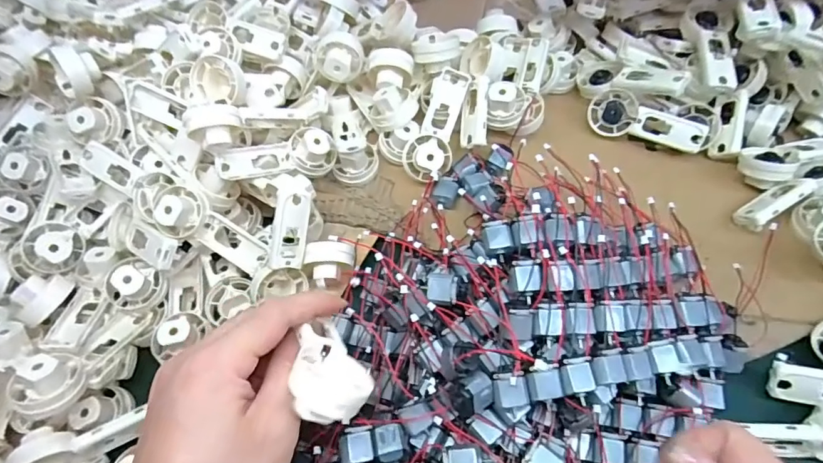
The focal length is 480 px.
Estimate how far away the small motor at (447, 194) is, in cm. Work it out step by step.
Edge pixels: (451, 177), (437, 204)
True size: about 2.5 cm
Apparent size = sqrt((451 - 437)^2 + (204 - 177)^2) = 30 px
Distance from the camera = focal length * true size / apparent size = 480 * 2.5 / 30 = 40.0 cm
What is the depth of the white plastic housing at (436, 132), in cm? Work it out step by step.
Edge pixels: (463, 72), (417, 181)
True size: about 9.6 cm
Apparent size = sqrt((463 - 417)^2 + (181 - 72)^2) = 118 px
Distance from the camera = focal length * true size / apparent size = 480 * 9.6 / 118 = 39.1 cm
